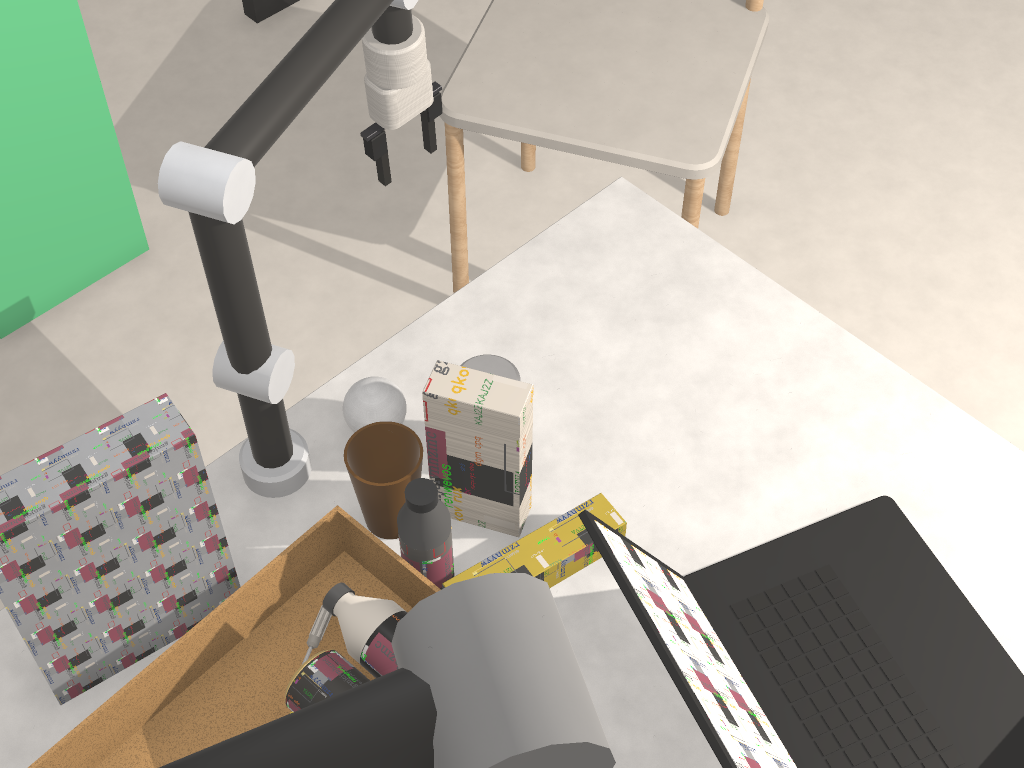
Determine whether the ball at pixel <373, 403> is located at a distance greater than 250 centimeters from the camera. Format: JSON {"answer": false}
How far away from the viewer does the box at pixel <111, 547> sit, in centimeters? Roughly is fine. Format: JSON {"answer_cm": 120}
Tell me the distance between the camera and the laptop at pixel <829, 649>. (in centimeters) Roughly is fine. Format: JSON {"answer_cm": 134}
Work out how far point <323, 370> is from the laptop at pixel <829, 649>. (in centimeters) Roughly is fine. Format: JSON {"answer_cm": 128}
Need depth of the screwdriver at pixel <317, 631> from the camera. (in centimeters) Roughly is fine. Format: JSON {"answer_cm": 135}
From this vantage point, how far off is point <882, 726>, in centimeters? Roughly is fine. Format: JSON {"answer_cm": 129}
